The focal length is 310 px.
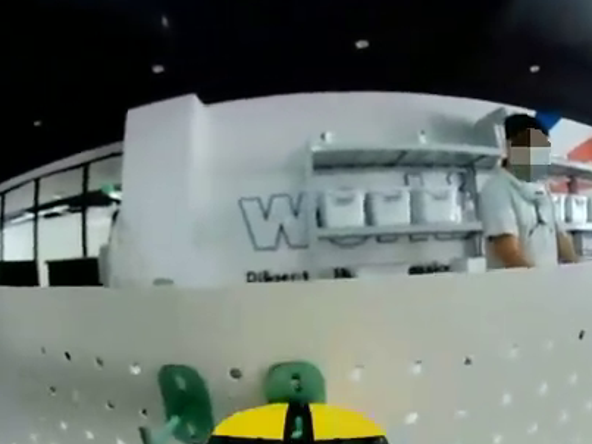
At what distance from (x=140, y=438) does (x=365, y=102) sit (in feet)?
9.57

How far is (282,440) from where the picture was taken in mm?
74

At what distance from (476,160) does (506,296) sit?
271.0 centimetres

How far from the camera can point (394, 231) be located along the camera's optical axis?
6.554 ft

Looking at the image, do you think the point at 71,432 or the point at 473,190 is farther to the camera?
the point at 473,190

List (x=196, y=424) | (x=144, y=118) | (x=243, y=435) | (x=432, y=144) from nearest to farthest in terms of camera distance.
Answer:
(x=243, y=435)
(x=196, y=424)
(x=432, y=144)
(x=144, y=118)

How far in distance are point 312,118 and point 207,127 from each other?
3.194 feet

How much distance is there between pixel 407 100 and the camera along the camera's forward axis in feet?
8.66

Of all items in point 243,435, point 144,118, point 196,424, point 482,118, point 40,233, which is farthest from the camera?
point 40,233

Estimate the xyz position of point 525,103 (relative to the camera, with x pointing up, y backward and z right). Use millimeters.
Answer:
(1366, -2514, 2435)

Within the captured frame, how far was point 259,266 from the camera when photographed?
2.63m

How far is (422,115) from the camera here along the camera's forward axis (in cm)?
261.7

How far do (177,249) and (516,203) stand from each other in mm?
2389

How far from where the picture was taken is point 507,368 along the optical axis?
110 mm

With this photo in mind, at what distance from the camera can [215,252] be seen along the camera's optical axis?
2.67 metres

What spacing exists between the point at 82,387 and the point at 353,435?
148mm

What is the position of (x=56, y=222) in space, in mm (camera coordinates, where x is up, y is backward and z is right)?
(99, -3312, -3234)

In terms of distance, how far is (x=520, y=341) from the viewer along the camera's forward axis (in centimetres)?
11.0

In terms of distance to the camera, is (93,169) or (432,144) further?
(93,169)

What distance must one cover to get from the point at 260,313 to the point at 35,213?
4.91 m

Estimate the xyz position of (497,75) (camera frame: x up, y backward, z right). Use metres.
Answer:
(1.422, -2.217, 1.833)

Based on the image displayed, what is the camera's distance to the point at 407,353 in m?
0.12
